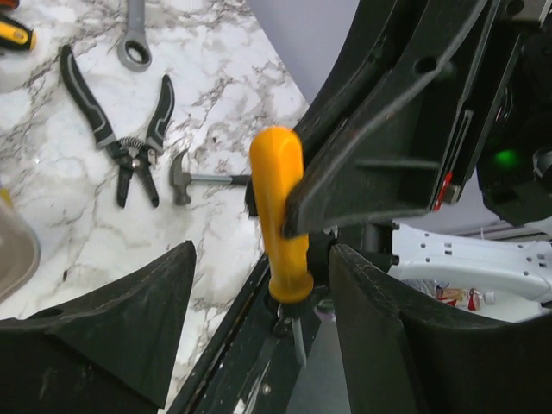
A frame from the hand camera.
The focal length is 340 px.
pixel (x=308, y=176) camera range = 11.9cm
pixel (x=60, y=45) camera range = 32.6cm
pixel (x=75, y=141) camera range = 31.7cm
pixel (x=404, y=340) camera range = 6.5cm
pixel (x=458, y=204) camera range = 67.1cm
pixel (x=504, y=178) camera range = 22.8cm
